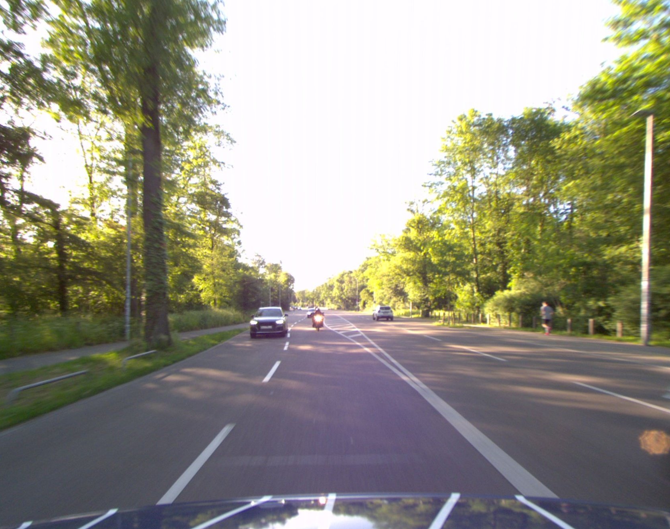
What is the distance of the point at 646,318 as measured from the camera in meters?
13.4

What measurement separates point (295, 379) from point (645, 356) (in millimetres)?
11369

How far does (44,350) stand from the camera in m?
11.8

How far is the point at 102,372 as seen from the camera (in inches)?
358

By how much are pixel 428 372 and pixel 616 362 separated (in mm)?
5864

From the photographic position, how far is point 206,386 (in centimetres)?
792

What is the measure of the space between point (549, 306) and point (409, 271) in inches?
1068

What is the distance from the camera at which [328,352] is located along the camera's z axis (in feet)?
43.8

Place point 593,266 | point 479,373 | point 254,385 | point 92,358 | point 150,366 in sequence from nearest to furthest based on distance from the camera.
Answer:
1. point 254,385
2. point 479,373
3. point 150,366
4. point 92,358
5. point 593,266

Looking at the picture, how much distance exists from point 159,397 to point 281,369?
3.54 m

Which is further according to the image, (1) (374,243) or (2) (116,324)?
(1) (374,243)

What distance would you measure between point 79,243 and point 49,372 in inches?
554

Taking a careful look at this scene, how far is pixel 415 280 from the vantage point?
160ft

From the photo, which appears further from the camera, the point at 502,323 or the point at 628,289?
the point at 502,323

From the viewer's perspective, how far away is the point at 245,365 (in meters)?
10.6

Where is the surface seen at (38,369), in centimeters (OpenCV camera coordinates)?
(-802, 284, 953)

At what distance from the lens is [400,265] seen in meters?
46.0

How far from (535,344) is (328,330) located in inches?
509

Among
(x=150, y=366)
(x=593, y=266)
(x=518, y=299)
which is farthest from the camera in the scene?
(x=518, y=299)

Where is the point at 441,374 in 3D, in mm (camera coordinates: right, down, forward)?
(2608, 2698, 8666)

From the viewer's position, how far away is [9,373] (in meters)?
8.94

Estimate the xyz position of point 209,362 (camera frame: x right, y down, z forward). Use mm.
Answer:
(-4059, 3189, 11456)

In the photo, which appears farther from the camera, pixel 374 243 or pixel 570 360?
pixel 374 243
